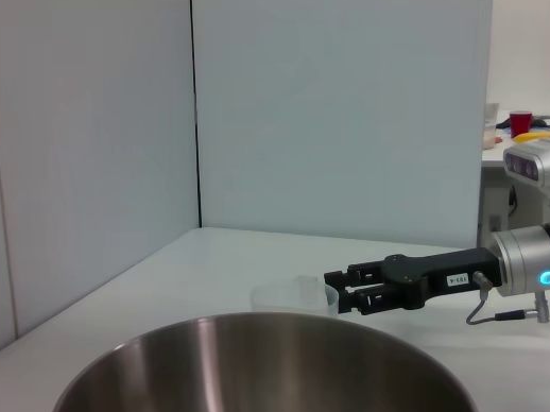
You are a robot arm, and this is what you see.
[INFO] distance to the surface at x=500, y=126 minus distance to the surface at x=254, y=382: 180.5 cm
[INFO] additional distance the surface at x=192, y=3 beyond the faint cup at x=291, y=294: 33.1 cm
[INFO] distance from the faint cup at x=291, y=294 to the surface at x=370, y=277: 7.8 cm
[INFO] real distance the surface at x=192, y=3 to the surface at x=500, y=126: 159.1 cm
[INFO] the surface at x=7, y=374 depth estimate: 55.2 cm
[INFO] the surface at x=54, y=370 z-depth: 55.8 cm
